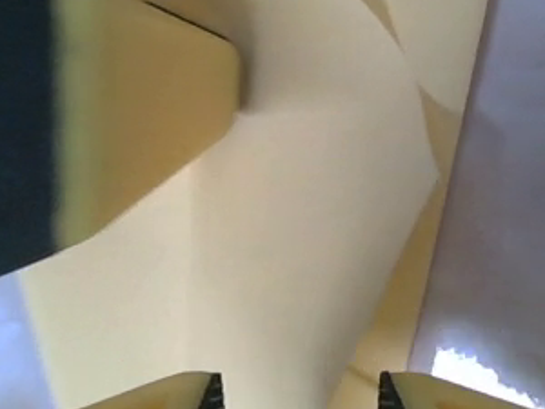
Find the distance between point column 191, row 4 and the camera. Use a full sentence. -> The camera is separated from point column 191, row 4 by 12.9 cm.
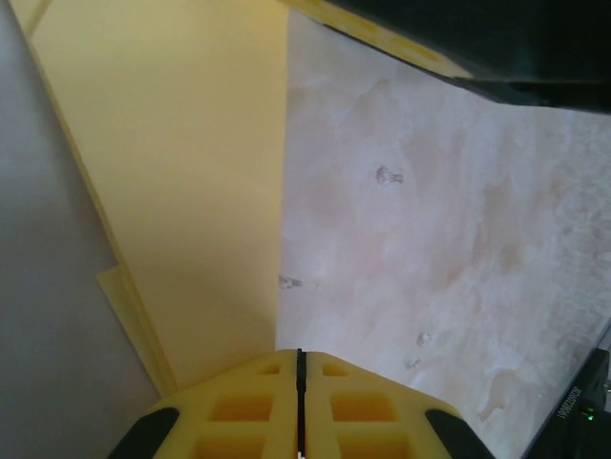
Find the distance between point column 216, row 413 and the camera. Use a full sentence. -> The camera is separated from point column 216, row 413 by 6.8 cm.
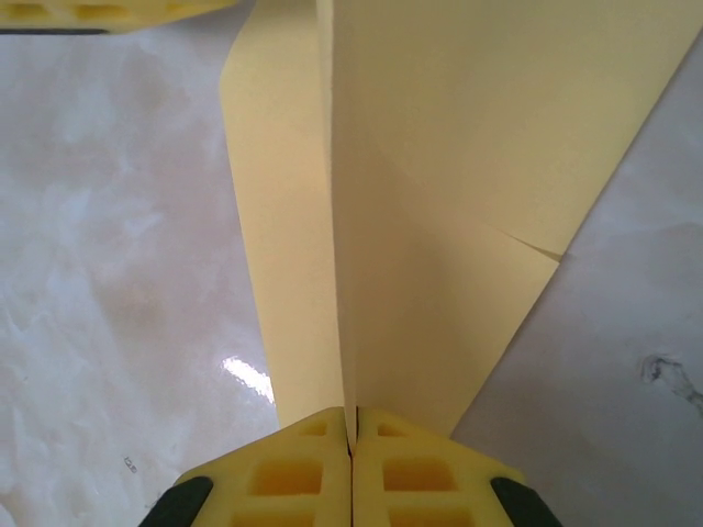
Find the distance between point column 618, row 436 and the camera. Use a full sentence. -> The camera is separated from point column 618, row 436 by 8.0 cm.
